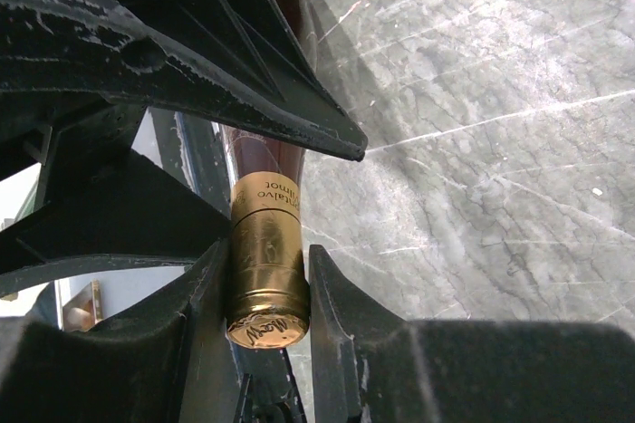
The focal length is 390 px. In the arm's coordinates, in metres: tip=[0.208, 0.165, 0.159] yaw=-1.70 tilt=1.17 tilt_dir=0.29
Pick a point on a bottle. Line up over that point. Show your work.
Bottle: pixel (268, 289)
Going straight down, the gripper lands at: (436, 254)
Gap right in the image ≈ 0.019 m (measured parallel to the ground, though from here the point appears left of the landing spot)
Gap up in the image ≈ -0.012 m
Image right, in the arm's axes = (cos(yaw), sin(yaw)) = (cos(-1.70), sin(-1.70)) = (-0.129, -0.992)
Image up, in the arm's axes = (-sin(yaw), cos(yaw)) = (0.992, -0.129)
Move = gap right * image right + gap up * image up = 0.019 * (-0.129, -0.992) + (-0.012) * (0.992, -0.129) = (-0.014, -0.017) m
Target = tip + move = (0.208, 0.165) + (-0.014, -0.017) = (0.194, 0.148) m
Length of the move = sqrt((-0.014)^2 + (-0.017)^2) = 0.022 m
Lined up before the move (within 0.02 m)? 0.022 >= 0.02, so no
